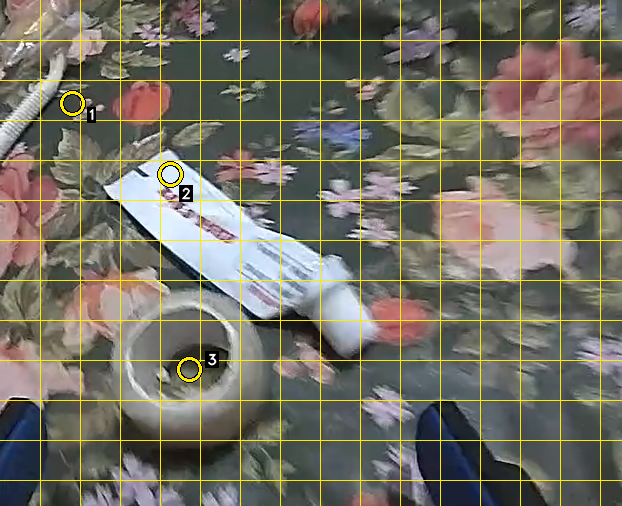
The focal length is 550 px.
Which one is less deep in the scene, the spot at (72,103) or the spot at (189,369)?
The spot at (189,369)

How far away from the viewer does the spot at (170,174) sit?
About 18.5 cm

